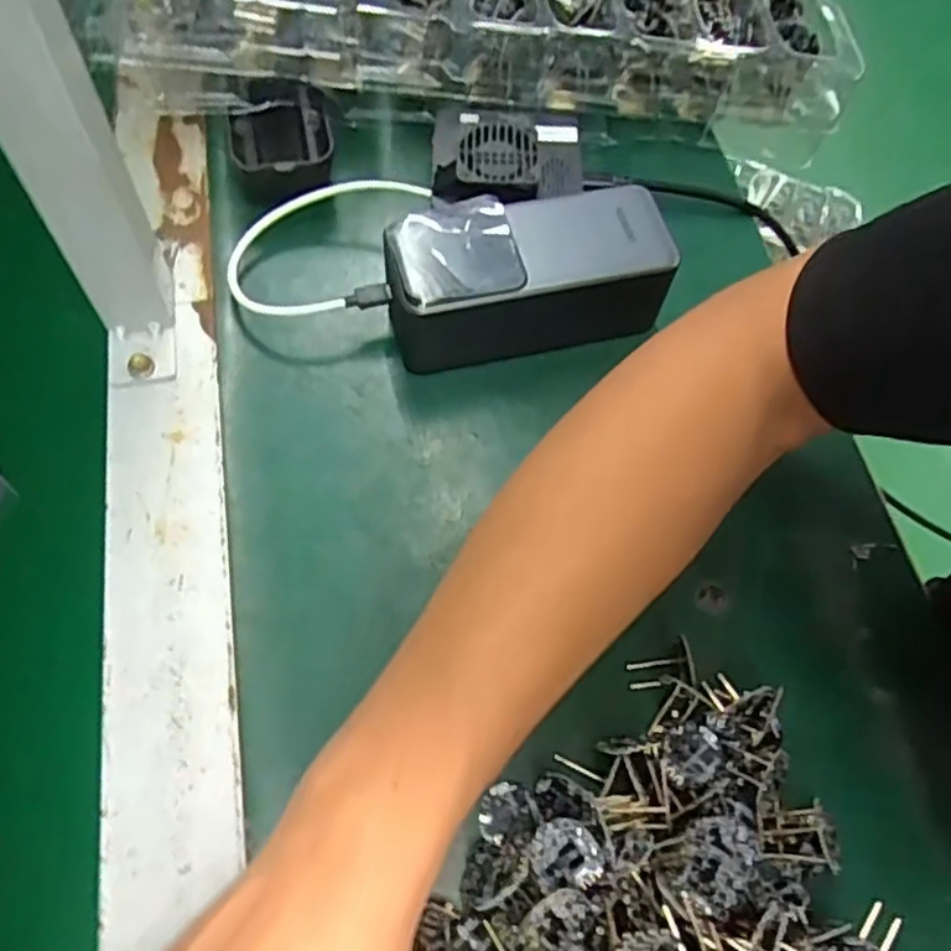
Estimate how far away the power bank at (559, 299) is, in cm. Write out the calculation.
Edges: (388, 303), (679, 249)
True size: about 14.1 cm
Size in the image = sqrt((679 - 388)^2 + (303 - 249)^2) = 296 px
Focal length: about 770 px
Depth = focal length * true size / size in the image = 770 * 14.1 / 296 = 36.7 cm
